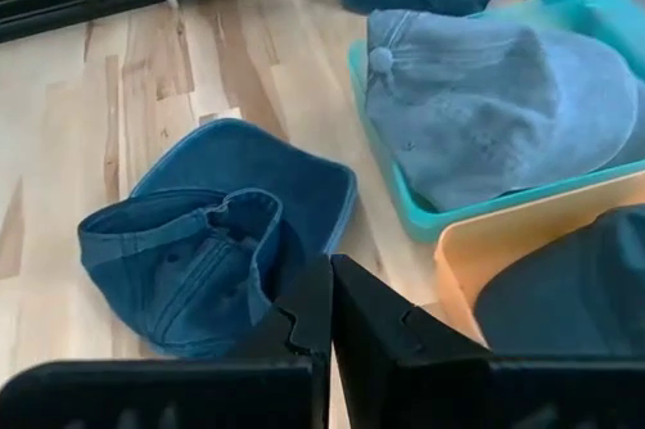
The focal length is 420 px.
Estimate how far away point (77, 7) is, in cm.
54.8
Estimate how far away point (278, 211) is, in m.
0.337
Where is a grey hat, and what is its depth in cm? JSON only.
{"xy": [494, 95], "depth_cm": 29.4}
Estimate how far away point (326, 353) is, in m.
0.061
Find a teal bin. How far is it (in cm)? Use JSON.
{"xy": [429, 211], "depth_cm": 31.3}
